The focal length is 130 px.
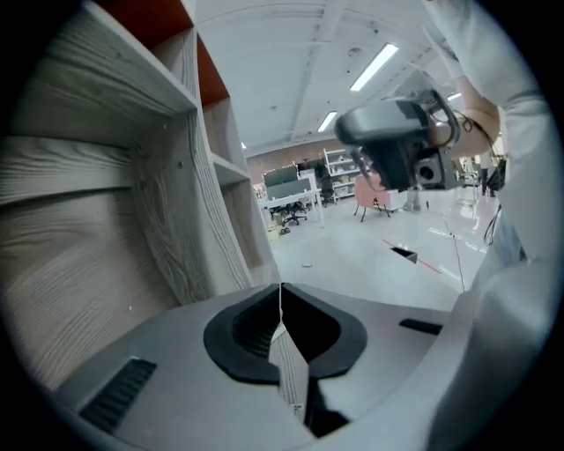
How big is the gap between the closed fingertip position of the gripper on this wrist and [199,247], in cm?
11.1

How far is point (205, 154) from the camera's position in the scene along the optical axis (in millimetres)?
123

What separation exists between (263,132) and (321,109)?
1.802m

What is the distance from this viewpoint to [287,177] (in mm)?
2345

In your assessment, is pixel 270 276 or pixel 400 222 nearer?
pixel 270 276

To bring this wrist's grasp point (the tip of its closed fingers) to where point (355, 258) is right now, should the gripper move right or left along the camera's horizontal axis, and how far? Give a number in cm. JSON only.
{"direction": "right", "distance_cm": 88.0}

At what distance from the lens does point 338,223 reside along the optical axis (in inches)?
102.30

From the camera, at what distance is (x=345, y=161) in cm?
441.2

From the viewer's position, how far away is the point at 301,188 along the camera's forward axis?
7.713ft

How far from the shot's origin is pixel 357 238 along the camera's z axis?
1.847 m

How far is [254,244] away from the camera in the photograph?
0.417 metres

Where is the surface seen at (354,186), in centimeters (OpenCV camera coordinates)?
(141.3, -68.4, 229.9)

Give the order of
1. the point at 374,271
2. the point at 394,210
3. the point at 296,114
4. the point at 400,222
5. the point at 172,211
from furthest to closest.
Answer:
the point at 296,114 > the point at 394,210 > the point at 400,222 > the point at 374,271 > the point at 172,211

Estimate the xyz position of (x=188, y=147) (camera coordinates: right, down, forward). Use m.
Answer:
(-0.102, -0.083, 0.118)

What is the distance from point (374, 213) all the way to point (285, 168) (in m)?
2.134

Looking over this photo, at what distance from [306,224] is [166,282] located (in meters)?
3.037

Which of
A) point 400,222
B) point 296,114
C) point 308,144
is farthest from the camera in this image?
point 308,144

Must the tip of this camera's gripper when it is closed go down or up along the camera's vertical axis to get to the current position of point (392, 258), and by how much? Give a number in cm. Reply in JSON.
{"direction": "down", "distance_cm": 35.5}

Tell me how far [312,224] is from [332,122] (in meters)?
3.521

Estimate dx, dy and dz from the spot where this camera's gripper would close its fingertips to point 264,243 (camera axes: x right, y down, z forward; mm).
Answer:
(-58, 15, 308)

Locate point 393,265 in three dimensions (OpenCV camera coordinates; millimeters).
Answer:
(1178, 456, 1106)

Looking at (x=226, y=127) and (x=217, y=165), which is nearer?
(x=217, y=165)

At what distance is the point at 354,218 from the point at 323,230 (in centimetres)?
81.2

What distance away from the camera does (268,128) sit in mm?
3411

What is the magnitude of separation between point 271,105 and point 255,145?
193.2cm

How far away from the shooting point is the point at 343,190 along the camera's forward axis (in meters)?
4.540

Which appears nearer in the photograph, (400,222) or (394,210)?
(400,222)
